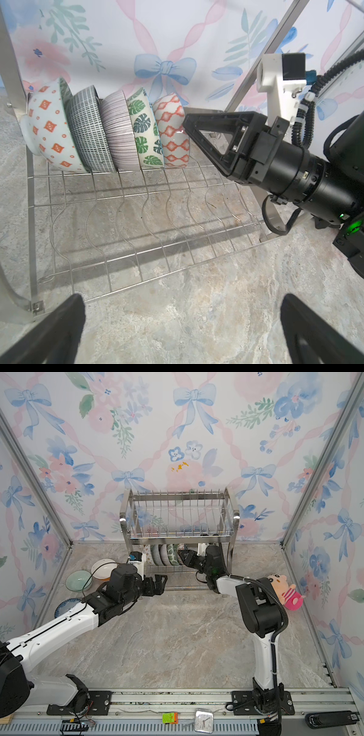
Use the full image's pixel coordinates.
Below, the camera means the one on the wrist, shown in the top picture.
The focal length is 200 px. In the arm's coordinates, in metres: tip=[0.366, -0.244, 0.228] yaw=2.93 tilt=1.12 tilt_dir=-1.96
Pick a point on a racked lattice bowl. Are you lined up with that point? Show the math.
Racked lattice bowl: at (172, 135)
Spot straight below the gripper: (123, 329)
Error right in the picture ≈ 0.019 m
Error up in the picture ≈ 0.216 m
Picture right, in the arm's axes = (cos(yaw), sin(yaw)) = (cos(2.93), sin(2.93)) = (-0.978, 0.210)
Picture up, in the arm's axes = (-sin(yaw), cos(yaw)) = (-0.210, -0.978)
Move = error right × picture right + error up × picture up = 0.019 × (-0.978, 0.210) + 0.216 × (-0.210, -0.978) = (-0.064, -0.207) m
New position = tip + move = (0.366, -0.244) + (-0.064, -0.207) = (0.302, -0.451) m
Distance to move = √((-0.064)² + (-0.207)²) = 0.217 m
Lined up (within 0.02 m)? 0.217 ≥ 0.02, so no
